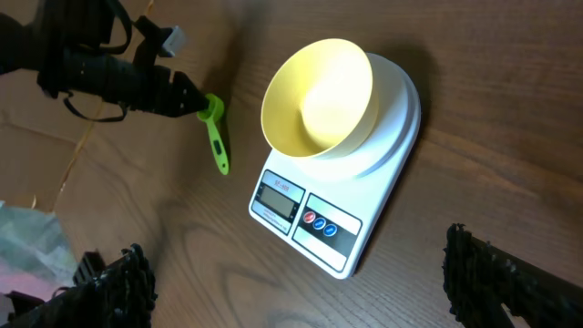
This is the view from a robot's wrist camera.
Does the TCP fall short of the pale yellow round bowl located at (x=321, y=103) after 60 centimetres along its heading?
No.
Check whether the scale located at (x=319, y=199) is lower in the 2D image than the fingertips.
No.
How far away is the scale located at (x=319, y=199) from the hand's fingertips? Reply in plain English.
Right now, the scale located at (x=319, y=199) is 216 millimetres from the gripper tips.
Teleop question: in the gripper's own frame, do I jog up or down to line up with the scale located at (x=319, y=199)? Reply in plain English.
To aim directly at the scale located at (x=319, y=199), the end effector must shift, in its own frame, down.
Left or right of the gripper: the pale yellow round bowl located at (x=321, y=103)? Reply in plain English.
In the photo, the pale yellow round bowl located at (x=321, y=103) is found to the right of the gripper.
